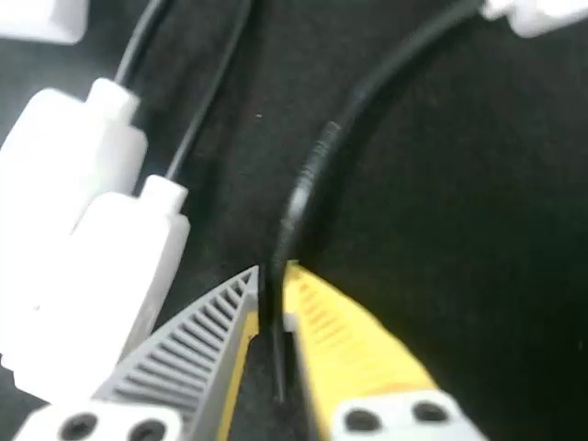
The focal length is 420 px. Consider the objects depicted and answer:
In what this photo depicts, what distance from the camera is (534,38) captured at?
0.378 ft

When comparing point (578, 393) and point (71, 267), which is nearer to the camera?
point (71, 267)

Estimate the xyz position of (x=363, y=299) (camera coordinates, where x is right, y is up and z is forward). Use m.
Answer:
(0.023, -0.024, 0.121)

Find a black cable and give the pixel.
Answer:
(312, 165)

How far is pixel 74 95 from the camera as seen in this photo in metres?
0.118

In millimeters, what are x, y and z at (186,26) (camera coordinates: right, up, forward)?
(-27, 52, 116)

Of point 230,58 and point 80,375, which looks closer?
point 80,375

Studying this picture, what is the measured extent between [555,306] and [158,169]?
0.393 ft

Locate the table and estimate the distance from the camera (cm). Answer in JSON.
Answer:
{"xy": [478, 231], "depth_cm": 11.9}

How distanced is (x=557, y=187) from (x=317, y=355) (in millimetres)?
84

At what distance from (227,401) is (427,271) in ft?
0.214

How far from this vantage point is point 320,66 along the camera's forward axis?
0.117 metres

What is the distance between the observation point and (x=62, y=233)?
0.096m

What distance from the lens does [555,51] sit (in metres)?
0.115

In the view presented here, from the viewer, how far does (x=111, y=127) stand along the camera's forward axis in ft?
0.316

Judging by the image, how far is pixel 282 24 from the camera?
0.116 metres

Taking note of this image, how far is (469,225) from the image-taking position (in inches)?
4.68

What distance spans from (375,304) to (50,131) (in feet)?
0.308
